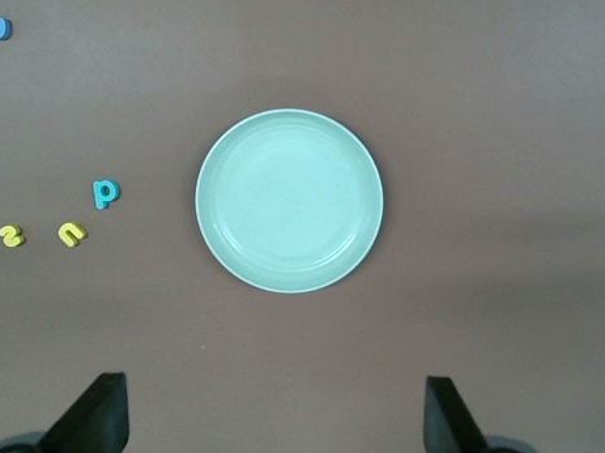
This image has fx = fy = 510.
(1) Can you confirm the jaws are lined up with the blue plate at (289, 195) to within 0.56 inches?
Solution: No
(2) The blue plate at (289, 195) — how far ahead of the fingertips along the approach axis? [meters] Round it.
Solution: 0.40 meters
